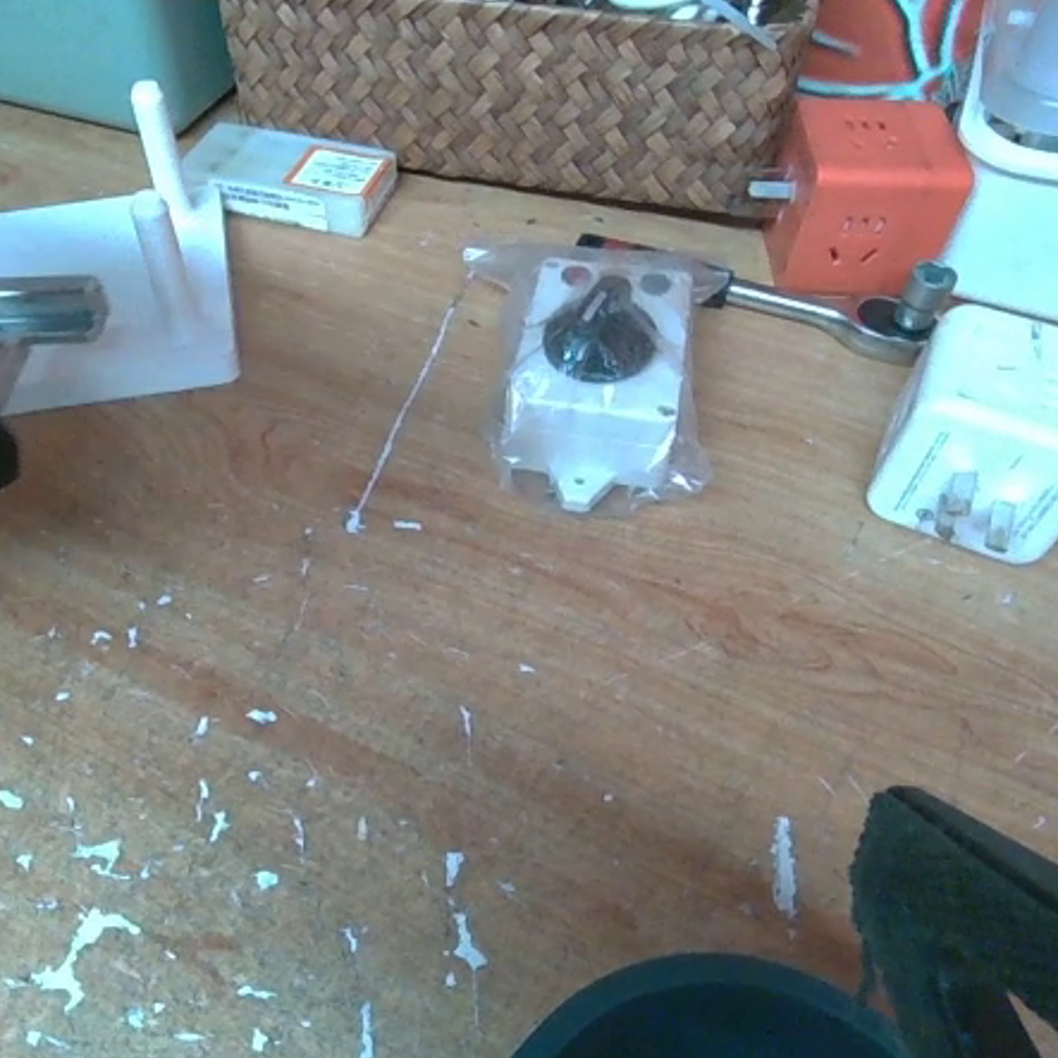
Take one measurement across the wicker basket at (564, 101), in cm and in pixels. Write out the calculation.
True size ≈ 25.2 cm
Opposite edges: (237, 82), (794, 82)
Apparent size = 794 - 237 = 557 px
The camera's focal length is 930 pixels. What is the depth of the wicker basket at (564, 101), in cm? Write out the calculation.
Depth = focal length · true size / apparent size = 930 · 25.2 / 557 = 42.1 cm
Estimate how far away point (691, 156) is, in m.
0.395
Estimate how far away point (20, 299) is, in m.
0.324
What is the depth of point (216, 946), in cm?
24.4
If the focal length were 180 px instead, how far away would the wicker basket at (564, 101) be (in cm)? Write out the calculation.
Depth = focal length · true size / apparent size = 180 · 25.2 / 557 = 8.1 cm
